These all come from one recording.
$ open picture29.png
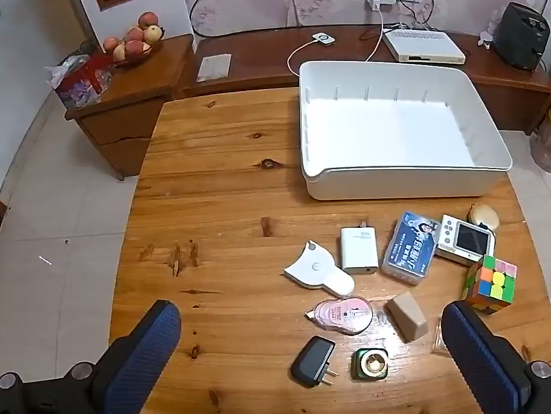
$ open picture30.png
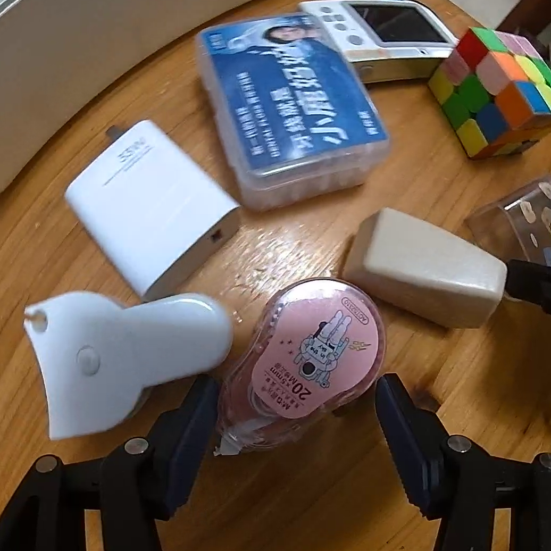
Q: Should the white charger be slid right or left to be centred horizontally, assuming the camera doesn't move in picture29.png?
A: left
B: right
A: A: left
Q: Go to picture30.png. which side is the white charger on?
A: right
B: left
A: B: left
